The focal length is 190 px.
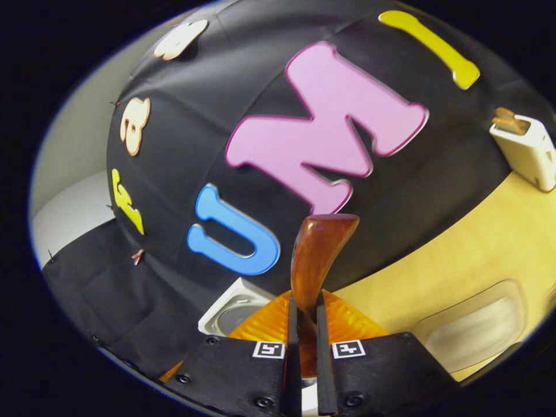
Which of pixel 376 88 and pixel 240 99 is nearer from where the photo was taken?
pixel 376 88

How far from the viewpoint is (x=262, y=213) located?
43.5cm

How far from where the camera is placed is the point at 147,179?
0.470 metres

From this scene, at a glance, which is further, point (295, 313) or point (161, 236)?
point (161, 236)

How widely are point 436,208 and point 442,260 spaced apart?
6.26 inches

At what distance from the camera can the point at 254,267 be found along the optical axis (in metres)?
0.557

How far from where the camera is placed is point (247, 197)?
0.420m

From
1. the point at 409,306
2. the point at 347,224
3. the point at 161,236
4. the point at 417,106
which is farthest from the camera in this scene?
the point at 161,236

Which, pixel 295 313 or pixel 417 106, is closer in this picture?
pixel 295 313

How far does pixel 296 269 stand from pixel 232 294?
25.5cm

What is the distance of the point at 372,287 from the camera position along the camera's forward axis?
0.509 meters

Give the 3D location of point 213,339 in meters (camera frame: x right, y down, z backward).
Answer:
(-0.035, 0.072, -0.066)

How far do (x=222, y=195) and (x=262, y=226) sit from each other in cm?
12.9

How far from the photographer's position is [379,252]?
1.485 feet

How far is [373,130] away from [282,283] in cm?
57.3

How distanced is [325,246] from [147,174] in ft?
1.915

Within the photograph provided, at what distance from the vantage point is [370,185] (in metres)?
0.343

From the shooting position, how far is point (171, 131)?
379 millimetres

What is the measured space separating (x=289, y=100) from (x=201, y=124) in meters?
0.205

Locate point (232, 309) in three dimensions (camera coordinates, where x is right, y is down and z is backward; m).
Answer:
(-0.095, 0.219, -0.302)

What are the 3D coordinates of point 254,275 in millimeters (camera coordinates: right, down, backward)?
(-85, 258, -588)

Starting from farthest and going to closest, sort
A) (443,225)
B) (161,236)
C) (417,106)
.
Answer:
(161,236), (443,225), (417,106)

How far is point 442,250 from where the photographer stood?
338 millimetres
